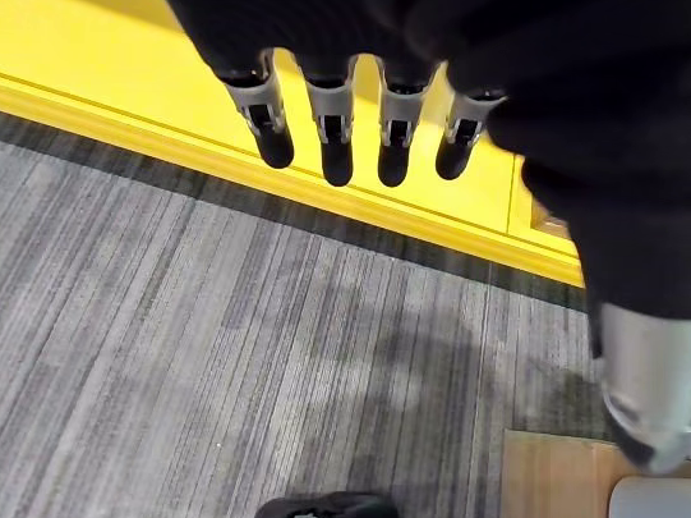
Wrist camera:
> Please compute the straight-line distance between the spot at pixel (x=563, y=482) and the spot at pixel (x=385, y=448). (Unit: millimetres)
Around 228 mm.
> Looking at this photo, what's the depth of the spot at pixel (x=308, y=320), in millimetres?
594 mm or so.
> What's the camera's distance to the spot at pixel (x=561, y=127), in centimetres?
I'd estimate 5.2 cm.
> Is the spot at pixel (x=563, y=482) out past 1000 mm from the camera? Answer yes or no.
no
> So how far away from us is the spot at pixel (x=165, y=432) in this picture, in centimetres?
Its depth is about 52.4 cm.
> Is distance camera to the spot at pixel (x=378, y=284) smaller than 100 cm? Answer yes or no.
yes
